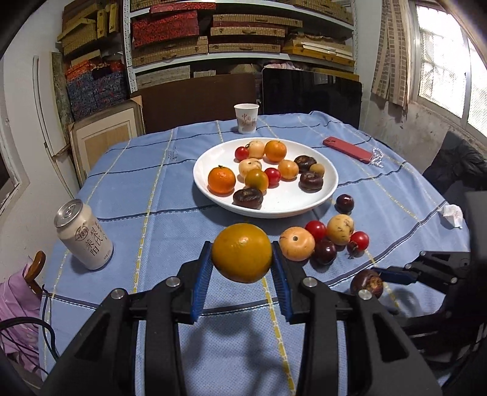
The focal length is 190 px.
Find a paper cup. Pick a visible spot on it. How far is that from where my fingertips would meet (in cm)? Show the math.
Where the fingertips would meet: at (240, 249), depth ≈ 13.1 cm
Paper cup: at (246, 111), depth ≈ 47.9 cm
Ahead = object depth − fingertip depth = 47.9 − 13.1 = 34.8 cm
Right of the fingertips ≈ 1.5 cm
Down from the fingertips ≈ -28.1 cm
Distance = √(ahead² + right² + down²) = √(34.8² + 1.5² + (-28.1)²) = 44.8 cm
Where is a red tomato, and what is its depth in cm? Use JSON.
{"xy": [315, 227], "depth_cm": 22.1}
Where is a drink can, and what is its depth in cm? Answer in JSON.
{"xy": [92, 255], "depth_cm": 18.1}
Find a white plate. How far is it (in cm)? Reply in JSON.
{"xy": [286, 199], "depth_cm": 29.0}
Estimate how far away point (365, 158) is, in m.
0.41
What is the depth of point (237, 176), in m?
0.34
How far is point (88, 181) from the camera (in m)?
0.35
